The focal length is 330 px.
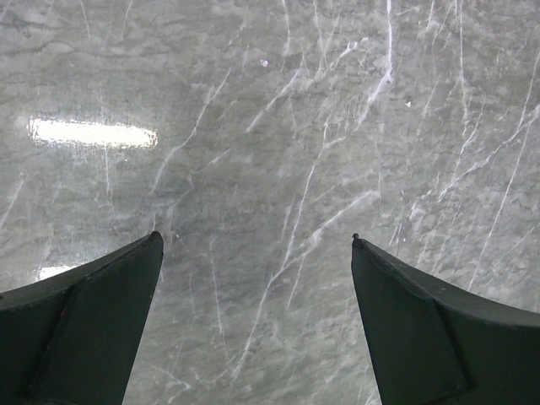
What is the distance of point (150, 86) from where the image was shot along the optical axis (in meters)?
0.28

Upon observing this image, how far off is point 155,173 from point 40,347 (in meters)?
0.23

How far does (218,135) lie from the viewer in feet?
0.99

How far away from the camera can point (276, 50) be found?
31.2 centimetres

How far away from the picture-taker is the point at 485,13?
40.3cm

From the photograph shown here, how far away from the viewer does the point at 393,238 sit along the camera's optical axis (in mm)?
388

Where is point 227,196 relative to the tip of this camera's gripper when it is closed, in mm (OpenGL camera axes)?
(-33, 26, -161)

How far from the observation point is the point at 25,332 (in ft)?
0.22

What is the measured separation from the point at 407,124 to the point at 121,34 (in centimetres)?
30.4

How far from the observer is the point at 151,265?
0.448ft

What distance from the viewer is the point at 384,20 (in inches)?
13.87

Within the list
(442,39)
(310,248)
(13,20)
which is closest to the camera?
(13,20)

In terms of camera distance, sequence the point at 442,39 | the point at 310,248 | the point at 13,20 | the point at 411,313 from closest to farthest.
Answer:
the point at 411,313
the point at 13,20
the point at 310,248
the point at 442,39

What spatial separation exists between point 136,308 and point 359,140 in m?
0.30

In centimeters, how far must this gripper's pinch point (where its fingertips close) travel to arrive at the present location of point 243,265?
18.1

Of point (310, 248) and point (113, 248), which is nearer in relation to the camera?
point (113, 248)

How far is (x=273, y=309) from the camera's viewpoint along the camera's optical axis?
342mm

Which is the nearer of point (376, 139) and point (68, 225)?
point (68, 225)

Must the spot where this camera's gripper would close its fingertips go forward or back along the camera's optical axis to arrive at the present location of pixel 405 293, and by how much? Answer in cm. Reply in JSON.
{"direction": "back", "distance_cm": 5.8}

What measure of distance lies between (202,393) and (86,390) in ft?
0.89

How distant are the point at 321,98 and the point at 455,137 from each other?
19.3cm

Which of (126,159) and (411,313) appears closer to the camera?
(411,313)

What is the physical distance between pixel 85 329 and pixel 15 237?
8.71 inches

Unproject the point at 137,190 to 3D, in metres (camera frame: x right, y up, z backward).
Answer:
(-0.112, 0.012, -0.282)

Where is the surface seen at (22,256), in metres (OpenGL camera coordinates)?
(-0.194, -0.041, -0.256)

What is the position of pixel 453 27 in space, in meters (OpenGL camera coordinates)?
(0.219, 0.210, -0.387)

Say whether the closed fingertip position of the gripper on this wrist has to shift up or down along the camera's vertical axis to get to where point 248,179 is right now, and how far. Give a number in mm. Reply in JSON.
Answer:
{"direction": "up", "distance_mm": 42}
